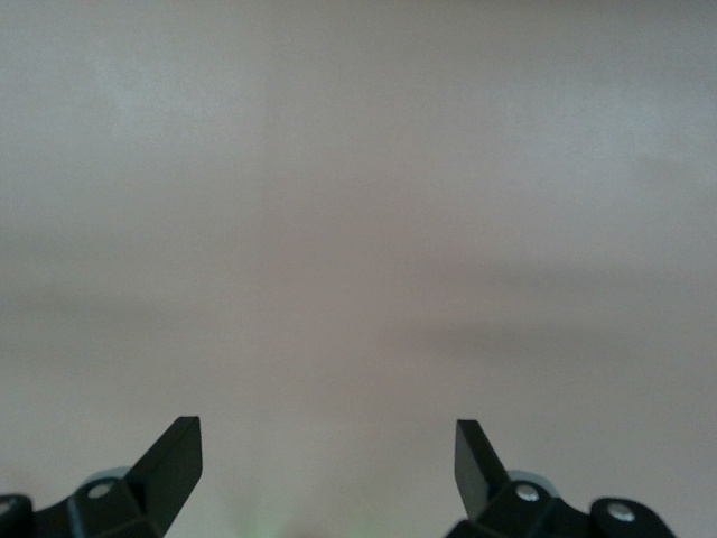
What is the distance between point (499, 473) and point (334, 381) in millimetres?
505

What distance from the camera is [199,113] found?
0.519 meters

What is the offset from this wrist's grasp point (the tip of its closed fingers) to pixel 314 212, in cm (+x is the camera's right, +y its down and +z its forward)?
(-4.9, -13.3, 38.5)

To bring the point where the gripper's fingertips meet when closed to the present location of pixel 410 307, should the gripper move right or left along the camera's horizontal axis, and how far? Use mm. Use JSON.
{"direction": "right", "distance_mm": 77}

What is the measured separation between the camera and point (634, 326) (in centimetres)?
59.7

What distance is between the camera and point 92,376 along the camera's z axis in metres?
0.592

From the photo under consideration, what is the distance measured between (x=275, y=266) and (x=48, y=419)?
39.6 cm

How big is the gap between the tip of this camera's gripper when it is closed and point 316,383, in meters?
0.454

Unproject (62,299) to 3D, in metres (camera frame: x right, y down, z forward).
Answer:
(-0.394, 0.038, 0.566)

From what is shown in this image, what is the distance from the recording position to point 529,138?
1.761 ft

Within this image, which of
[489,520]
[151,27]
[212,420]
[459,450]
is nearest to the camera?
[489,520]

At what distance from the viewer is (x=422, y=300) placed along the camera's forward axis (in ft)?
1.906

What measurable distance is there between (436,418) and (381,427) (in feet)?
0.262

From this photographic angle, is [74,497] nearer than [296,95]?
Yes

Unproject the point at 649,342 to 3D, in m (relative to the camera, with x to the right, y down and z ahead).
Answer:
(0.404, 0.101, 0.603)

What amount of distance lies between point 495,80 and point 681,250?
0.339 m

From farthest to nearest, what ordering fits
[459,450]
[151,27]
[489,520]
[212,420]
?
[212,420]
[151,27]
[459,450]
[489,520]

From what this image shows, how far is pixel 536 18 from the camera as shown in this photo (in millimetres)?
505

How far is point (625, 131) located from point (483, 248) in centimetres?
22.6

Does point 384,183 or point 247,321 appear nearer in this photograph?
point 384,183

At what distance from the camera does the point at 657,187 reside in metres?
0.554

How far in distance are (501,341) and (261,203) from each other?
1.215 ft

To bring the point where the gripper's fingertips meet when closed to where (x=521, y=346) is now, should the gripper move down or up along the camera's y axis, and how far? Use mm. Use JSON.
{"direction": "down", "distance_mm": 46}

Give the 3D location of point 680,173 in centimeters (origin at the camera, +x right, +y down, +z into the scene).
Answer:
(41.0, -12.5, 55.1)

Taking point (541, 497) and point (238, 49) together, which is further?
point (238, 49)

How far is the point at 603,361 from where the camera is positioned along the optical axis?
0.607 metres

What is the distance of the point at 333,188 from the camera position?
1.783ft
